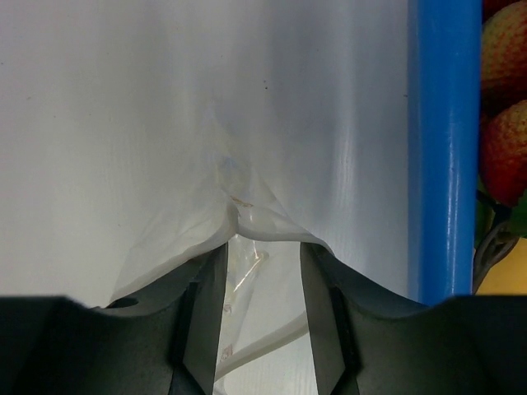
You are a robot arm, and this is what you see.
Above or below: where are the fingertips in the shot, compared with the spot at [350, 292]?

Above

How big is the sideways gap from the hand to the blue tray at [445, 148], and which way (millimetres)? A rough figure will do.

Right: 59mm

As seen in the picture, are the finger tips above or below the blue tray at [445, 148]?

Below

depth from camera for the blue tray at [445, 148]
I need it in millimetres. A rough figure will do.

103mm

